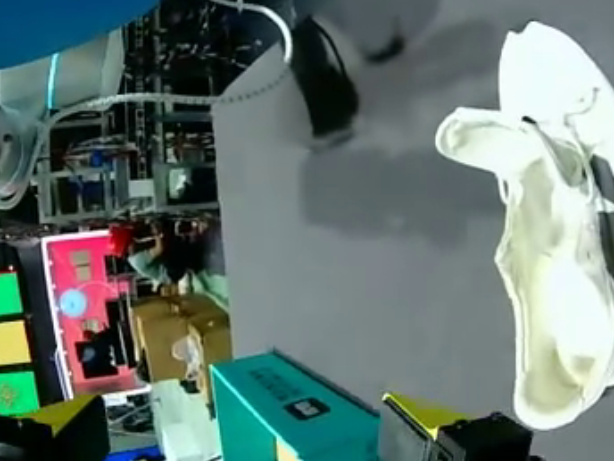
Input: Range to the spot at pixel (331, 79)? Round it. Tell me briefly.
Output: Approximately 0.5 m.
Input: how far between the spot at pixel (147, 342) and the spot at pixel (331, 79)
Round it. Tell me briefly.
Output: approx 2.9 m
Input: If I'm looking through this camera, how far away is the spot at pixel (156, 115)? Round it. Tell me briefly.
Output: I'd estimate 2.2 m.
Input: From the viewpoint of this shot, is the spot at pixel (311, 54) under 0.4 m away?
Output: No.
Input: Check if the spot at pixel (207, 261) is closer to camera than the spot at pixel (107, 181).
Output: No.
